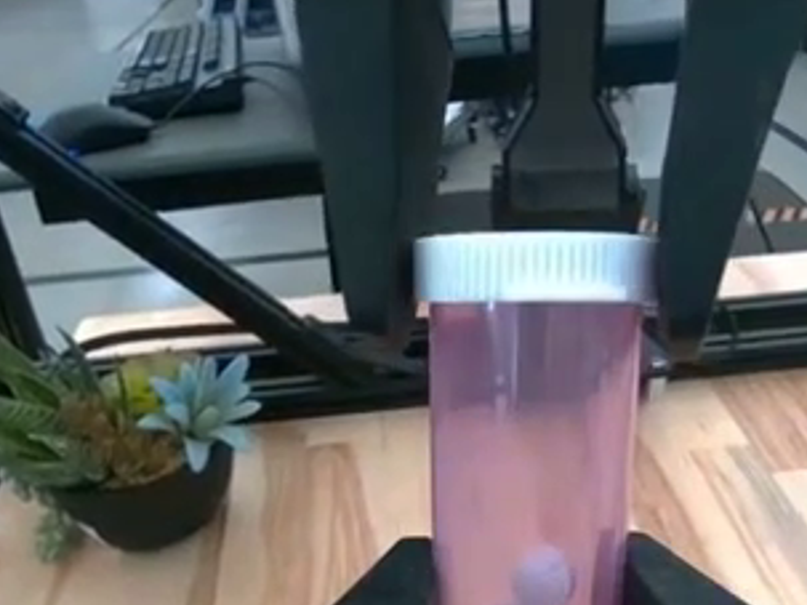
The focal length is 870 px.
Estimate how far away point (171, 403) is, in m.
0.417
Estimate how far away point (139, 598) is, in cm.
43.8
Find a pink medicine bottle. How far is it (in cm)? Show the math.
Pixel: (536, 545)
Edges: (432, 526), (624, 526)
Span in the image = 624 − 432 = 192 px
Real span ≈ 2.1 cm
Distance from the camera = focal length × real span / span in the image = 870 × 2.1 / 192 = 9.5 cm
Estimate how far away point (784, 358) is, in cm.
58.2
